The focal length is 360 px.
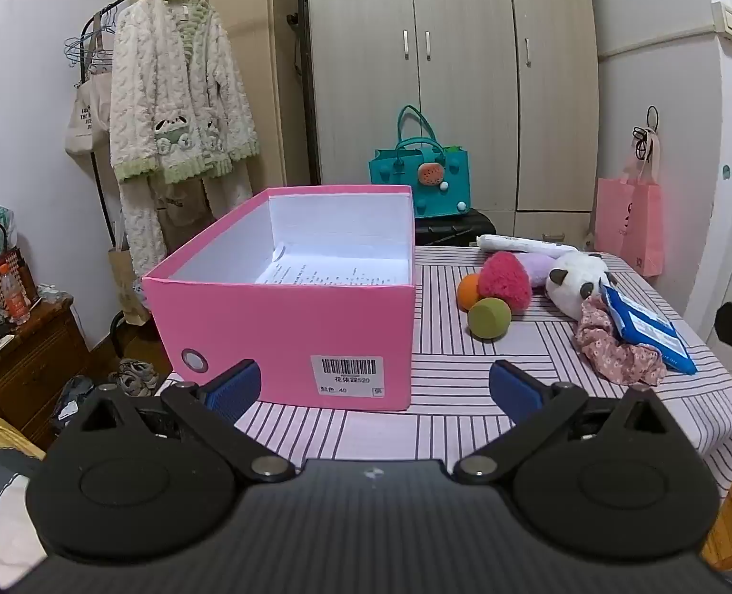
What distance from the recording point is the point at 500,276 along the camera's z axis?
1.136 feet

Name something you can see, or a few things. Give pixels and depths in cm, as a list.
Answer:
- teal bag (419, 176): 99.3 cm
- white tube (524, 244): 43.8 cm
- white panda plush (577, 281): 32.8 cm
- open pink box (291, 338): 24.3 cm
- orange ball (469, 292): 38.1 cm
- purple plush (535, 267): 39.3 cm

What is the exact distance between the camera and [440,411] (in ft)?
0.878

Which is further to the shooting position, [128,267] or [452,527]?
[128,267]

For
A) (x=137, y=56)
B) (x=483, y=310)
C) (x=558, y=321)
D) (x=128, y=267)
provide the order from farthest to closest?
(x=128, y=267), (x=137, y=56), (x=558, y=321), (x=483, y=310)

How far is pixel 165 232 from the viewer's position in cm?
141.8

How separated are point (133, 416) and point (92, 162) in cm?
163.3

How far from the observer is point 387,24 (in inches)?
36.82

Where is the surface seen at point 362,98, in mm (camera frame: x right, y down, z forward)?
(-14, -668, 1071)

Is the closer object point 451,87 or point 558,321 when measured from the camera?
point 558,321

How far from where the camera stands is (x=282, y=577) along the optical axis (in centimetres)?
3.4

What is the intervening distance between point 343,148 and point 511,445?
4.015 feet

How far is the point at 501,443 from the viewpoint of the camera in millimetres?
69

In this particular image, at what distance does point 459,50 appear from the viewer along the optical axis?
0.964m

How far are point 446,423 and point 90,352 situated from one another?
1.603 meters

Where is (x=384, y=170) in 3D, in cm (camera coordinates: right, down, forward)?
(5.5, -37.6, 100.9)

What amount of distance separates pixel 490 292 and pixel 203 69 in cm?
115.9

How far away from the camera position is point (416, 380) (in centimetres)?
30.3
